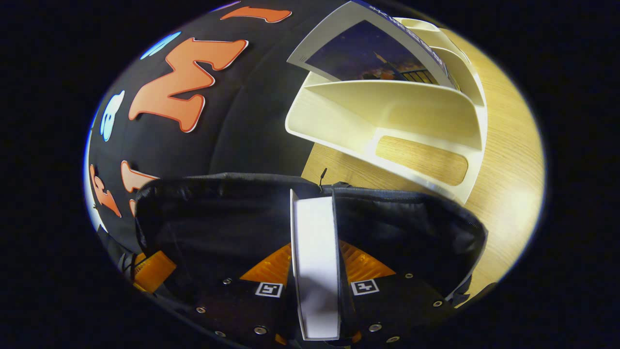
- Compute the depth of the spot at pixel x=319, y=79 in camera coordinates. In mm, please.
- around 218 mm
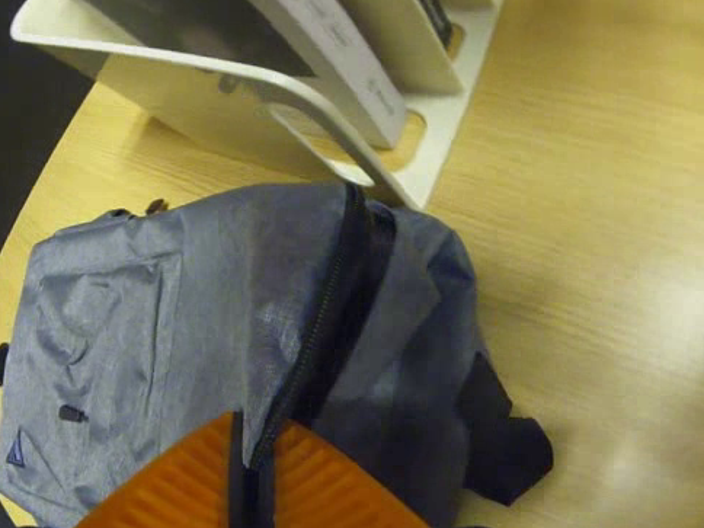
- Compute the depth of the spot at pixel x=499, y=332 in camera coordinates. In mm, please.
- around 225 mm
